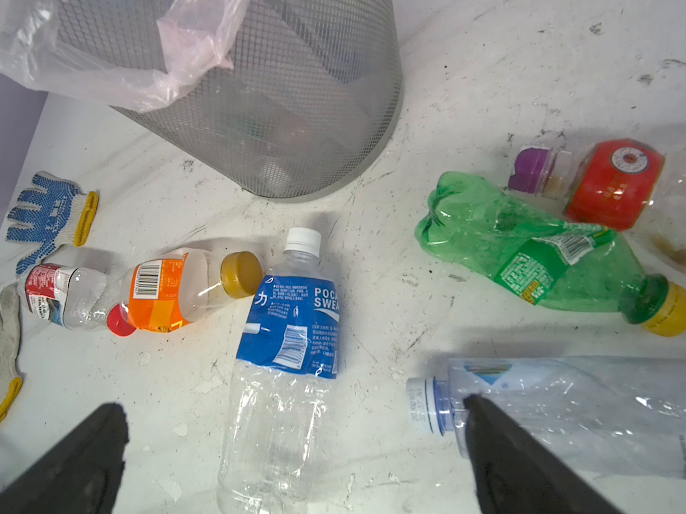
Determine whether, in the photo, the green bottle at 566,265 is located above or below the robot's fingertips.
The green bottle at 566,265 appears above the robot's fingertips in the photo.
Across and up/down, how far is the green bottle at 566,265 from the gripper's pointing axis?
It's 17.2 centimetres right and 3.7 centimetres down in the gripper's frame.
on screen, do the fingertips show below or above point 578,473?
The fingertips appear above point 578,473 in the photo.
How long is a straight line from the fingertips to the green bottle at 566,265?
It measures 21.2 centimetres.
